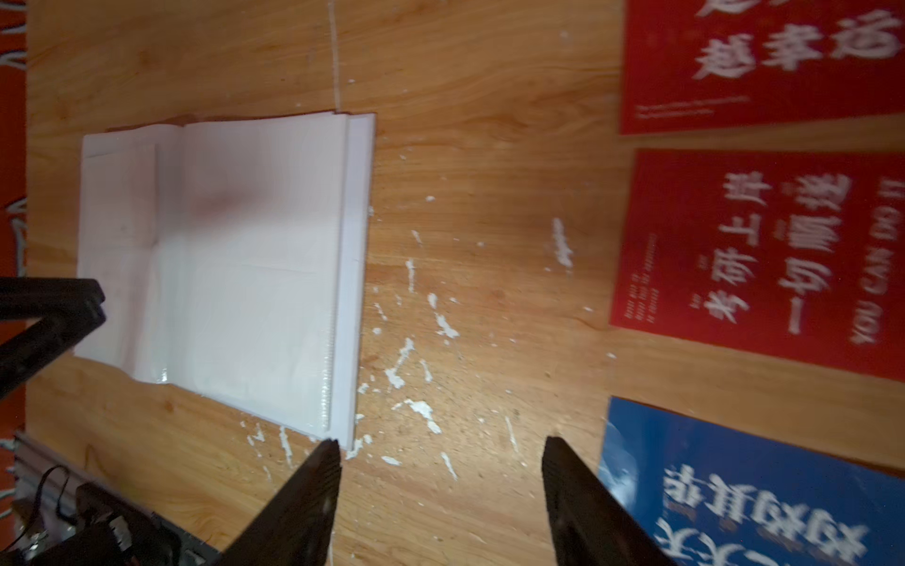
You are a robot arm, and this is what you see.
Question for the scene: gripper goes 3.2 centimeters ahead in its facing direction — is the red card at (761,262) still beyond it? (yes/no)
yes
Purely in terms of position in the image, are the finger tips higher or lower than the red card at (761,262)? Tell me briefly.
The finger tips are lower in the image.
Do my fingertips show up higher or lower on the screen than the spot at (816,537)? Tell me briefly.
The fingertips are higher in the image.
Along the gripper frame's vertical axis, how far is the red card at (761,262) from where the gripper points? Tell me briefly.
I'd say 2.4 centimeters up.
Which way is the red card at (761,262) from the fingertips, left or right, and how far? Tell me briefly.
Best guess: 15.5 centimeters right.
